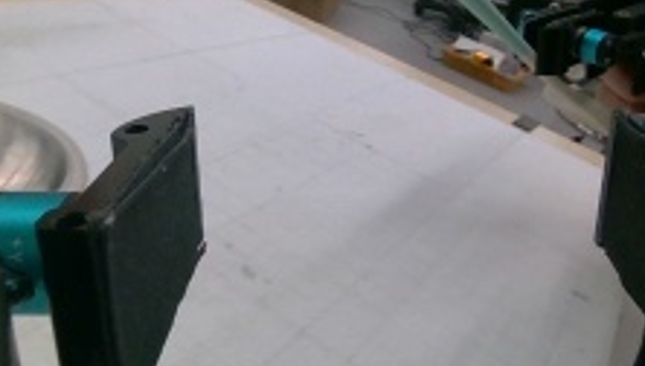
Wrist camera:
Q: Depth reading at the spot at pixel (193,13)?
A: It's roughly 24.7 inches from the lens.
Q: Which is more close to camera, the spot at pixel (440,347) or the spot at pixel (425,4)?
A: The spot at pixel (440,347) is nearer.
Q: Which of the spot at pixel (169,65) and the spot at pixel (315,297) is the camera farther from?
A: The more distant is the spot at pixel (169,65).
